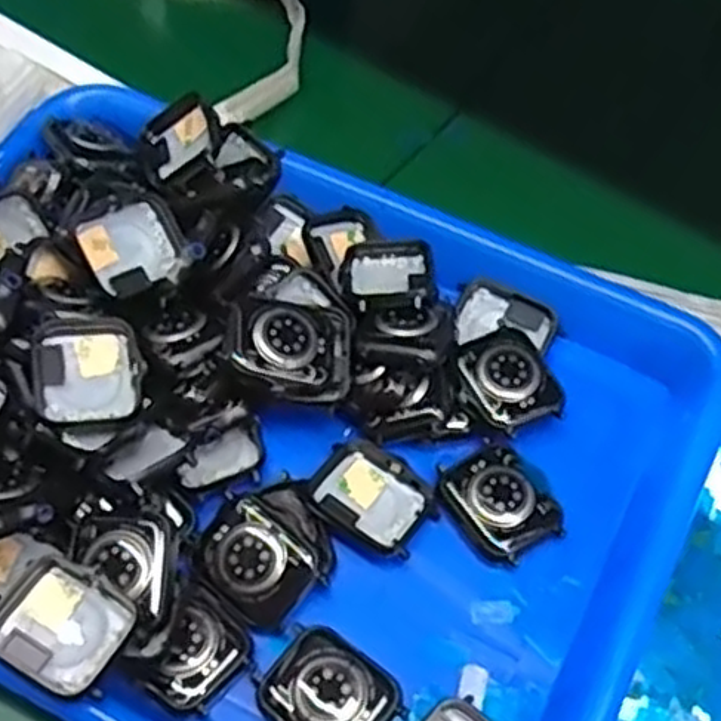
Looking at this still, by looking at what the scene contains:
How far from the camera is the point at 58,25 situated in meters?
1.068

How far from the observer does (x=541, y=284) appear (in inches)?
15.53

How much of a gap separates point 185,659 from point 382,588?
7.6cm

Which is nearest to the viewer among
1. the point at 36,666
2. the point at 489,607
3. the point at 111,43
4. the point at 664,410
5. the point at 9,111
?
the point at 36,666

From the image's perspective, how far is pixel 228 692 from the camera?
1.040 feet

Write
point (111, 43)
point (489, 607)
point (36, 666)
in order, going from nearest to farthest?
point (36, 666)
point (489, 607)
point (111, 43)

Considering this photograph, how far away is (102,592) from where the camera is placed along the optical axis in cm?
30.6

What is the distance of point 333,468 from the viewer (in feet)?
1.170

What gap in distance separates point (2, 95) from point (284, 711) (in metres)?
0.292

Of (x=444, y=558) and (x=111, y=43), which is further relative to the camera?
(x=111, y=43)

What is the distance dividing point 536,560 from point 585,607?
0.081 feet

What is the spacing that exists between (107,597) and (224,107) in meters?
0.255

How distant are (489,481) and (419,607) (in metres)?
0.054

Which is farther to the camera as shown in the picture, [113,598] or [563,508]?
[563,508]

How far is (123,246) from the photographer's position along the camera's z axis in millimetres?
376

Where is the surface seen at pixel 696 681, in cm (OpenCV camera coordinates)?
(12.0, 11.5, 32.6)

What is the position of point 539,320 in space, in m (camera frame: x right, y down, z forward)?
(0.076, -0.017, 0.397)

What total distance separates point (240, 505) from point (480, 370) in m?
0.108

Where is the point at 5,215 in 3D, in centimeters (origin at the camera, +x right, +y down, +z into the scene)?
(-14.5, -5.9, 38.6)

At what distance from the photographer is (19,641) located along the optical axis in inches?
11.61

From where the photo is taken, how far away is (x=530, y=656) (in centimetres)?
32.5

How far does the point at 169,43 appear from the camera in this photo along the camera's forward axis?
115.4 centimetres

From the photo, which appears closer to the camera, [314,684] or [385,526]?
[314,684]
